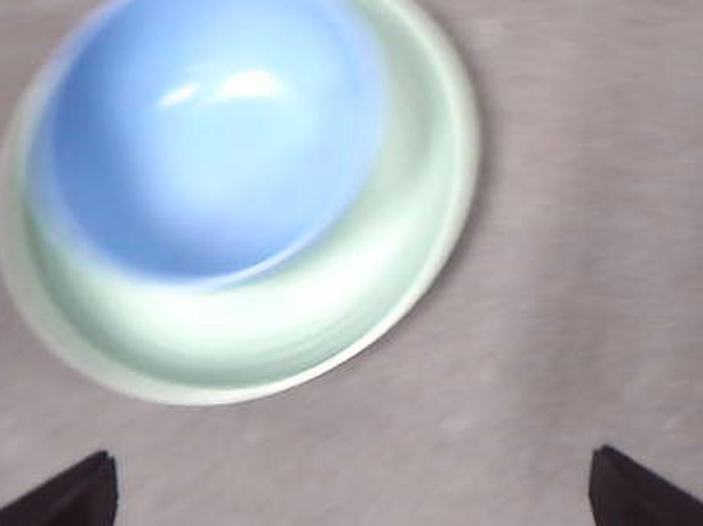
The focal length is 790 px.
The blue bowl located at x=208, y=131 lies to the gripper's left.
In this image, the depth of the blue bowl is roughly 36.4 centimeters.
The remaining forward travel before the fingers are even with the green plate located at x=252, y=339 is 19.4 centimeters.
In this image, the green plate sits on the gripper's left.
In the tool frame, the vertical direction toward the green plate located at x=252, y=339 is down.
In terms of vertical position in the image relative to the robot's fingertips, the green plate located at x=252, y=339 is further up.
